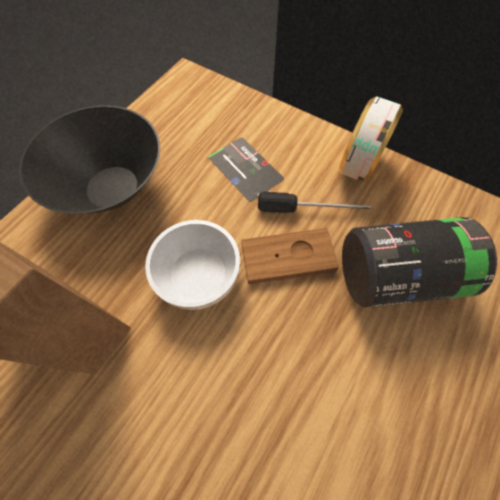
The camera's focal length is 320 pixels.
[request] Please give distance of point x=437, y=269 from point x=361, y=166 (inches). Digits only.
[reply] 5.1
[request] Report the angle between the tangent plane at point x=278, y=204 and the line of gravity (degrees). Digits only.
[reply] 40
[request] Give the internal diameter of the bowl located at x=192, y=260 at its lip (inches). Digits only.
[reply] 3.2
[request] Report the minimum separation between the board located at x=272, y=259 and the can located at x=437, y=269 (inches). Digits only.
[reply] 0.2
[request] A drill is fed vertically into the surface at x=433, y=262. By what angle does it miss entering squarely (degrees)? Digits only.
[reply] 24
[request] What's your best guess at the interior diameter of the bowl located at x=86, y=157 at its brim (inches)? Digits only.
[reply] 5.4
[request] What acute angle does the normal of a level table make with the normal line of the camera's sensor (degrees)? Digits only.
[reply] 25
